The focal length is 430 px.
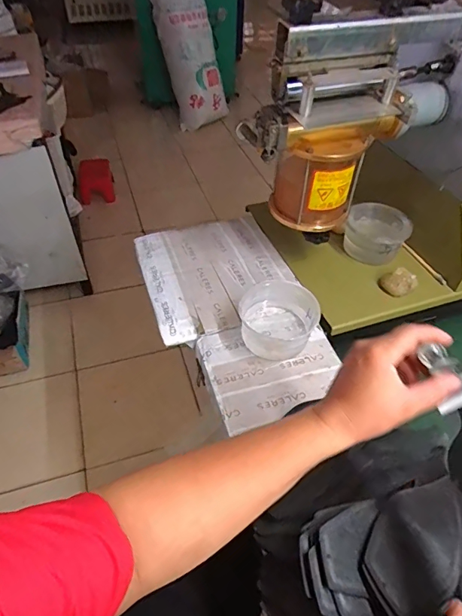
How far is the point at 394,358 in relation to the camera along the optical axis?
1.212ft

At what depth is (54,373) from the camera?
154.2cm

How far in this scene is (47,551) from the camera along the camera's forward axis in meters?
0.277

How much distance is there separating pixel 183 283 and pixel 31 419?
102.1 centimetres

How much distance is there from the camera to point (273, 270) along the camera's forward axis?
30.34 inches

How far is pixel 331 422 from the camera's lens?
14.48 inches

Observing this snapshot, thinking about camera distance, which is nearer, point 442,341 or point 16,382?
point 442,341

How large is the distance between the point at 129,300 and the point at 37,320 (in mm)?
359

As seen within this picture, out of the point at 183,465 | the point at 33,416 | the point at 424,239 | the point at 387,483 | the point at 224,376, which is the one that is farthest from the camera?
the point at 33,416

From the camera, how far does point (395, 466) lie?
1.644 ft

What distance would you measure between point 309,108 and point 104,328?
1319 mm

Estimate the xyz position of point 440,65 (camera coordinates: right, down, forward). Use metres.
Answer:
(0.316, -0.366, 0.648)

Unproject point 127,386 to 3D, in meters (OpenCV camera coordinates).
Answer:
(-0.369, 0.280, 1.532)

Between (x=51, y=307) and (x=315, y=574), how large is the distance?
159.2 cm

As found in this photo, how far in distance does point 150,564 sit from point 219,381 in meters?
0.286

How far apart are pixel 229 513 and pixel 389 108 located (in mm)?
544

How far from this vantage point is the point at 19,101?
55.65 inches

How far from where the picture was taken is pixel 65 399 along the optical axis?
4.935ft

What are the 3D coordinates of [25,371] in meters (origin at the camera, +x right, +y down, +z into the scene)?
(-0.730, 0.226, 1.524)

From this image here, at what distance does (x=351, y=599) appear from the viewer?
36.6 centimetres

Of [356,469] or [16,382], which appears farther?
[16,382]

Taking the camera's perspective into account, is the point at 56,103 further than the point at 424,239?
Yes

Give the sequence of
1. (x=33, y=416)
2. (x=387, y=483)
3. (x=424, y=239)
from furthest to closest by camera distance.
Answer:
1. (x=33, y=416)
2. (x=424, y=239)
3. (x=387, y=483)
